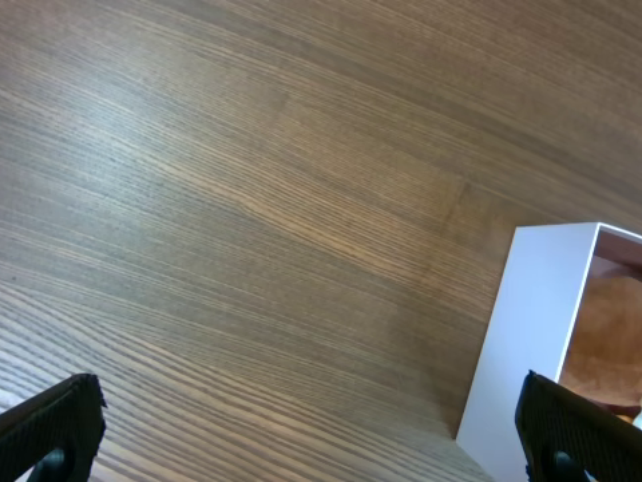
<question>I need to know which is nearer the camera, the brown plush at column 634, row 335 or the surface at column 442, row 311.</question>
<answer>brown plush at column 634, row 335</answer>
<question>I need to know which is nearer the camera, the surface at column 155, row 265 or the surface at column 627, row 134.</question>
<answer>surface at column 155, row 265</answer>
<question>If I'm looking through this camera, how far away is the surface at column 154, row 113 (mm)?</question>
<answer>331</answer>
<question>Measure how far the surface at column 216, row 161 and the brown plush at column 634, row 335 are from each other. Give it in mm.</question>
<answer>327</answer>
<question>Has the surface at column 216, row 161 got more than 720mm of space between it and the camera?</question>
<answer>nope</answer>
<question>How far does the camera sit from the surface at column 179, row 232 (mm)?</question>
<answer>333</answer>
